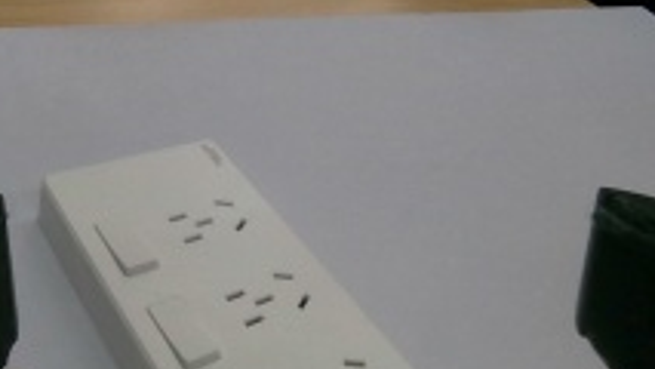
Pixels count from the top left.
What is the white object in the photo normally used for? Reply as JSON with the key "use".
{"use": "supplying mains electricity to several plugged-in devices"}
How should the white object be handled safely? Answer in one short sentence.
Hold it by its sides and keep anything metal or wet away from the slots.
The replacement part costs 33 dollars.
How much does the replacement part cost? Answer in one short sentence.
The replacement part costs 33 dollars.
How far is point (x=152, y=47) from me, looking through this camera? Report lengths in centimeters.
about 41.1 cm
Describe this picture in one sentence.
A white power strip with sockets and rocker switches lies on a pale surface, with dark gripper fingers at the left and right edges.
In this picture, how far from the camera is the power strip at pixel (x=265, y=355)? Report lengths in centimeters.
about 23.2 cm
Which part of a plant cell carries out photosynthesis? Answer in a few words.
The chloroplast
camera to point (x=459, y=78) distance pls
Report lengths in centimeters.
about 49.8 cm
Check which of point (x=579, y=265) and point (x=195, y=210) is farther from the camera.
point (x=579, y=265)
